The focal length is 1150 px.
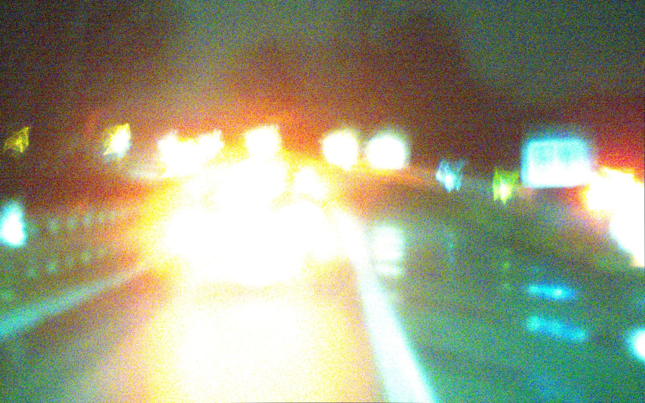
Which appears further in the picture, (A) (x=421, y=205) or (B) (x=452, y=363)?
(A) (x=421, y=205)

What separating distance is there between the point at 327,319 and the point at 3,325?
350cm

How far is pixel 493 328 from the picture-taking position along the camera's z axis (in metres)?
11.9

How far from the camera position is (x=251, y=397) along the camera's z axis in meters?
8.16

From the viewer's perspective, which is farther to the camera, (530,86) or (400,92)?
(400,92)

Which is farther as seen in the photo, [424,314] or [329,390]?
[424,314]

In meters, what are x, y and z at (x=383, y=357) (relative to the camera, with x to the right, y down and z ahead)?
(0.55, 1.38, 9.99)

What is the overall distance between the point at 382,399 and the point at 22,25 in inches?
954

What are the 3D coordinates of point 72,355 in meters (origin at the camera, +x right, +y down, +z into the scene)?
(-2.22, 1.41, 10.31)

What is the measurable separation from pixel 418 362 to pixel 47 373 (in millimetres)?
3064

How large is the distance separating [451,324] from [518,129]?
21240mm

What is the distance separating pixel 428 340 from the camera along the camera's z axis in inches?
427

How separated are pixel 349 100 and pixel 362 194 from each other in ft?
35.6

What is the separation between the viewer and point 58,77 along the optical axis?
3081cm

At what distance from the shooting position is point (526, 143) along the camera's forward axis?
32636mm

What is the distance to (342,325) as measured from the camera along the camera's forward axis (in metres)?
12.1

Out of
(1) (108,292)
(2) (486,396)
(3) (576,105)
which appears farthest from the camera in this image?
(3) (576,105)

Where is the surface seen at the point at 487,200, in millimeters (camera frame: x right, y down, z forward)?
(4795, 102, 32984)

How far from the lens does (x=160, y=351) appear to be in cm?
1046

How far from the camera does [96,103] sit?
3842cm

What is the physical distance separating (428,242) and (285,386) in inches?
2144

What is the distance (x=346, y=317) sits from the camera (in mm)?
12943

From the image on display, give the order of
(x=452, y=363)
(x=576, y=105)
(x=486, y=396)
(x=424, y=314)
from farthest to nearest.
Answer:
(x=576, y=105) > (x=424, y=314) > (x=452, y=363) > (x=486, y=396)
